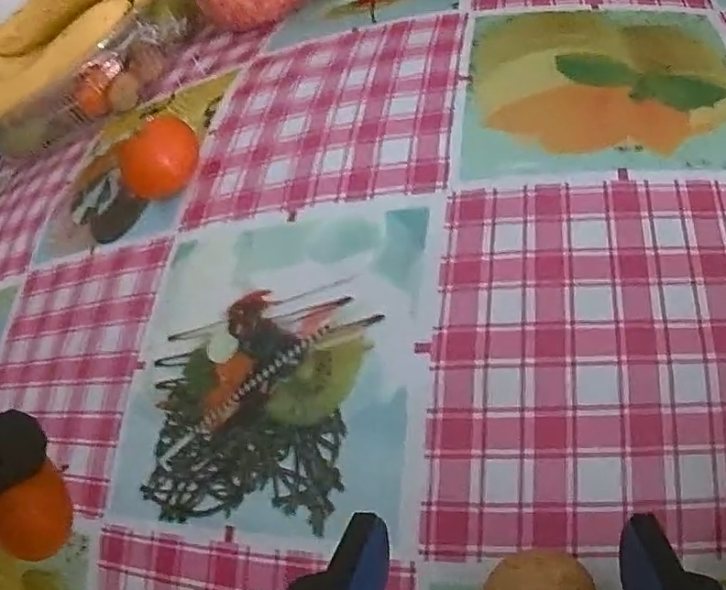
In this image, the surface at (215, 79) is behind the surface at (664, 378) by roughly 17 centimetres.
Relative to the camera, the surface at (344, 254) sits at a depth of 20 centimetres.
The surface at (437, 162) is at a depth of 20 centimetres.
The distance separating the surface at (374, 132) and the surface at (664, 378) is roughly 15 centimetres.
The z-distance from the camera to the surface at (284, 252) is 21 centimetres.
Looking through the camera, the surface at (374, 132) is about 22 centimetres away.
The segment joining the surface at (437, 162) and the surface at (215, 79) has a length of 17 centimetres.
